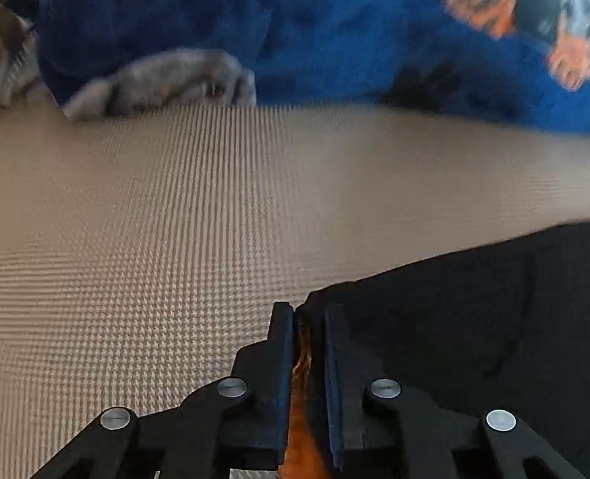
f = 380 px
### What's the spatial distance between the spot at <64, 18> and the spot at <266, 456>, in millimeters? A rough figure will do. Leave out the unit.
259

### What is the distance between the spot at <425, 35> and the spot at <555, 314>, measured point to point, in millimeters? A rough figure will do. Leave out the unit.
183

### Does the spot at <555, 314> fall at a range of less than 250 millimeters from the camera?
yes

### Say whether the spot at <64, 18> sits closer to the lens than the spot at <266, 456> does.
no

### Between the spot at <327, 184> and the spot at <84, 13>, what's the distance, in millimeters? A rough figure will do. Leave out the unit.
190

### Need depth of the spot at <84, 13> from the camera. I need it in millimeters. A rough figure will do. Leave out the unit.
179

### Depth to the spot at <425, 35>, please. I need it in millimeters. A rough figure will do. Leave out the unit.
205

### How far from the camera would you say the spot at <327, 184> is, in millimeters? A rough figure will do. Leave out the unit.
205

